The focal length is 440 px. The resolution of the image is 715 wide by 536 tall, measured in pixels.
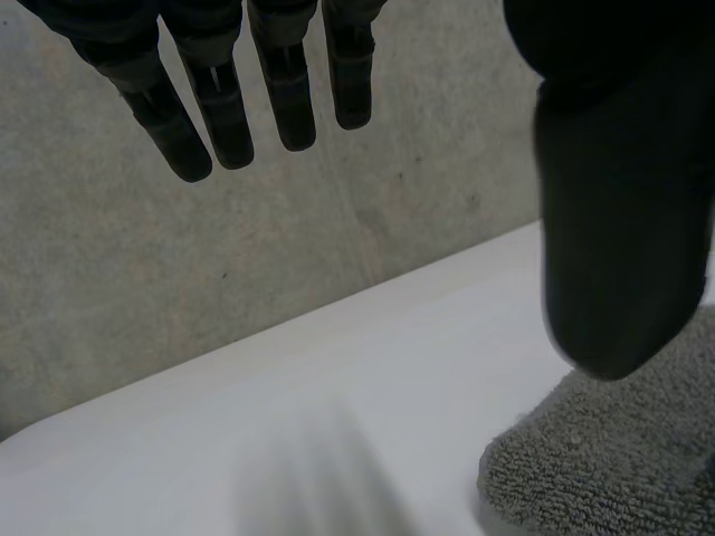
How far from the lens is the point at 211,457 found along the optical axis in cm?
37.7

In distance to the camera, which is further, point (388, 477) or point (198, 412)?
point (198, 412)

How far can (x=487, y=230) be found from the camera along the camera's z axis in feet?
2.477

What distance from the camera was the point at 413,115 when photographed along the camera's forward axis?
68.8 cm

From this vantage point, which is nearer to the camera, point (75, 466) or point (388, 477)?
point (388, 477)

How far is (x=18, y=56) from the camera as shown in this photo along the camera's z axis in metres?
0.537

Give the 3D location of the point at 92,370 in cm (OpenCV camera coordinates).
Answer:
(-37.7, 14.0, 61.5)

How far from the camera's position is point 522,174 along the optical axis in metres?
0.758

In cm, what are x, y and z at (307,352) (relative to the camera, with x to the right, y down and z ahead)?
(-6.2, 9.8, 53.3)

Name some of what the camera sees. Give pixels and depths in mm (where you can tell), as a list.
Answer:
- wall [168, 258]: 620 mm
- table [279, 426]: 389 mm
- towel [604, 457]

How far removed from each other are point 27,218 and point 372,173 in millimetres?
476

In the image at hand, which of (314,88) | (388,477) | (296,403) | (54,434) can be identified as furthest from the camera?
(314,88)

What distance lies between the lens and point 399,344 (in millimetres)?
472

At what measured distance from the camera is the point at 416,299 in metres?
0.590

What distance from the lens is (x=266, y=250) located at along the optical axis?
65.7 centimetres

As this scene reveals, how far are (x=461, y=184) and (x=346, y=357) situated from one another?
0.390 m

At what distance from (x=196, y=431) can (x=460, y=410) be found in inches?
10.37

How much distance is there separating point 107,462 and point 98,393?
23.1 centimetres
